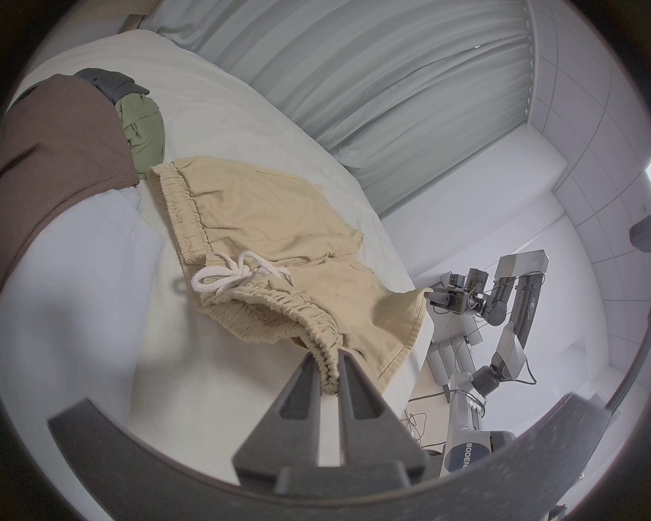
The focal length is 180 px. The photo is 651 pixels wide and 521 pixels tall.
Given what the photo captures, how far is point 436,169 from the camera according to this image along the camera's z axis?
1677mm

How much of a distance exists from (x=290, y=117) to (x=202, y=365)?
4.333 ft

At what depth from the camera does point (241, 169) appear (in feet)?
0.76

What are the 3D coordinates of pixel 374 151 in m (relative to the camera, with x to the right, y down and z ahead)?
(0.425, -0.945, 1.340)

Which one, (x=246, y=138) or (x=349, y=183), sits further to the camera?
(x=349, y=183)

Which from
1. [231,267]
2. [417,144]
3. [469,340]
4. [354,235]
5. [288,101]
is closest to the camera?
[231,267]

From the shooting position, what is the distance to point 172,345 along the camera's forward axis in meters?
0.10

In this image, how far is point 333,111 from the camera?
998mm

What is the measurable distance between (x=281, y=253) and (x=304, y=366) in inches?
6.58

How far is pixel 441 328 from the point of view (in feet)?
7.27

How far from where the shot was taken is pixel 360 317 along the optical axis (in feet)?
1.05

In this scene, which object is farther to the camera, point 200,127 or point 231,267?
point 200,127

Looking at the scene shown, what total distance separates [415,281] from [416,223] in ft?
2.88

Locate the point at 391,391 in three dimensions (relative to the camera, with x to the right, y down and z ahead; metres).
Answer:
(0.137, 0.272, 0.300)

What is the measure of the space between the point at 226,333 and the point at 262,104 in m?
0.98

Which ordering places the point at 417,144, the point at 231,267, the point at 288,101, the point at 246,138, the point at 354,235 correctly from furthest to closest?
the point at 417,144, the point at 288,101, the point at 354,235, the point at 246,138, the point at 231,267

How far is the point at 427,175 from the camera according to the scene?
174.5 centimetres

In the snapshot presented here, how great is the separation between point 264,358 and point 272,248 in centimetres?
13.0

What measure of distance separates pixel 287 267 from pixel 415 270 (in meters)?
2.28

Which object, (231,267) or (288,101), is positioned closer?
(231,267)

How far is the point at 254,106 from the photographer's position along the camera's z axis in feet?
1.73

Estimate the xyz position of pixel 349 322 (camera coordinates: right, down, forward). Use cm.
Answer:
(4.1, 10.3, 28.6)

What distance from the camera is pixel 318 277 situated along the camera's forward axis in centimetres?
28.0
